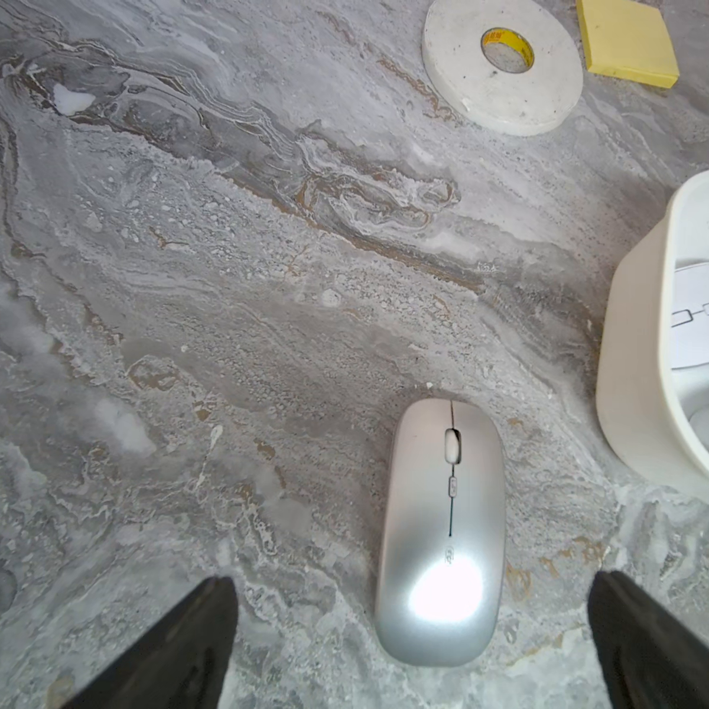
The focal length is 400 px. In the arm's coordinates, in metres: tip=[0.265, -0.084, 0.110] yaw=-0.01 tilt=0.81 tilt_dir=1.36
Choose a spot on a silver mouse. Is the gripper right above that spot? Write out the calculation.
Silver mouse: at (442, 527)
Going straight down, the gripper lands at: (375, 550)
Offset right in the image ≈ 0.027 m
Offset up in the image ≈ 0.008 m
Image right, in the arm's axes = (cos(yaw), sin(yaw)) = (cos(-0.01), sin(-0.01)) = (1.000, -0.010)
Image up, in the arm's axes = (-sin(yaw), cos(yaw)) = (0.010, 1.000)
Move = offset right × image right + offset up × image up = 0.027 × (1.000, -0.010) + 0.008 × (0.010, 1.000) = (0.027, 0.008) m
Goal = tip + move = (0.265, -0.084) + (0.027, 0.008) = (0.292, -0.076) m
Distance to move = √(0.027² + 0.008²) = 0.028 m
Lined up (within 0.02 m)? 0.028 ≥ 0.02, so no
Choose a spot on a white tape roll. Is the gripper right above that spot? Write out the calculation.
White tape roll: at (457, 74)
Going straight down, the gripper lands at: (375, 550)
Offset right in the image ≈ 0.049 m
Offset up in the image ≈ 0.278 m
Image right, in the arm's axes = (cos(yaw), sin(yaw)) = (cos(-0.01), sin(-0.01)) = (1.000, -0.010)
Image up, in the arm's axes = (-sin(yaw), cos(yaw)) = (0.010, 1.000)
Move = offset right × image right + offset up × image up = 0.049 × (1.000, -0.010) + 0.278 × (0.010, 1.000) = (0.052, 0.278) m
Goal = tip + move = (0.265, -0.084) + (0.052, 0.278) = (0.317, 0.194) m
Distance to move = √(0.052² + 0.278²) = 0.283 m
Lined up (within 0.02 m)? 0.283 ≥ 0.02, so no
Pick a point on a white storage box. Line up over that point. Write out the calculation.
White storage box: at (637, 368)
Going straight down, the gripper lands at: (375, 550)
Offset right in the image ≈ 0.119 m
Offset up in the image ≈ 0.074 m
Image right, in the arm's axes = (cos(yaw), sin(yaw)) = (cos(-0.01), sin(-0.01)) = (1.000, -0.010)
Image up, in the arm's axes = (-sin(yaw), cos(yaw)) = (0.010, 1.000)
Move = offset right × image right + offset up × image up = 0.119 × (1.000, -0.010) + 0.074 × (0.010, 1.000) = (0.120, 0.073) m
Goal = tip + move = (0.265, -0.084) + (0.120, 0.073) = (0.385, -0.011) m
Distance to move = √(0.120² + 0.073²) = 0.140 m
Lined up already (within 0.02 m)? 0.140 ≥ 0.02, so no
